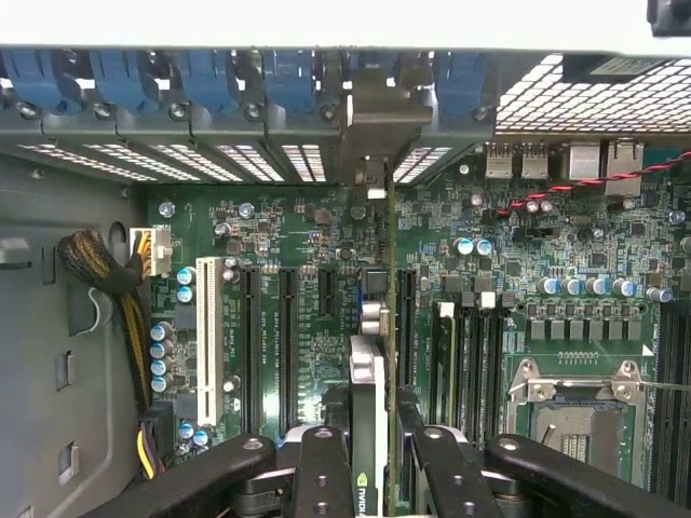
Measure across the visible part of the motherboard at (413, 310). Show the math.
Physical span: about 27.6 cm
Endpoints: (151, 295), (659, 325)
Span in the image = sqrt((659 - 151)^2 + (325 - 295)^2) = 509 px
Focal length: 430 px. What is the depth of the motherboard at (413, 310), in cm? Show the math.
Distance = focal length * physical span / span in the image = 430 * 27.6 / 509 = 23.3 cm
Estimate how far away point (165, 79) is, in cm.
11.1
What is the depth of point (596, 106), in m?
0.152
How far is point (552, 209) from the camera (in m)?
0.225
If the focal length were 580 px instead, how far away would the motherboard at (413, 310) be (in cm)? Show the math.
Distance = focal length * physical span / span in the image = 580 * 27.6 / 509 = 31.4 cm
